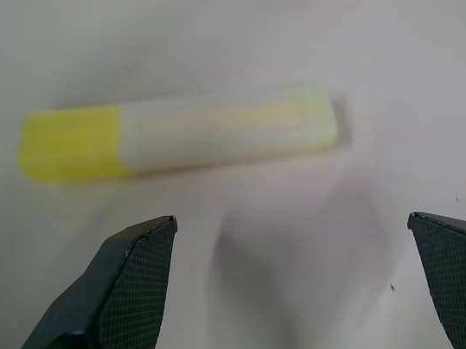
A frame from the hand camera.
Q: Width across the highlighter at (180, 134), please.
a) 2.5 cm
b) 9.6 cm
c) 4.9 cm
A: a
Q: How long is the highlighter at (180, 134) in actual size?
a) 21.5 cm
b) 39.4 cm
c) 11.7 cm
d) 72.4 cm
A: c
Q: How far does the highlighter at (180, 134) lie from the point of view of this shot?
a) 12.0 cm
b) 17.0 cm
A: a
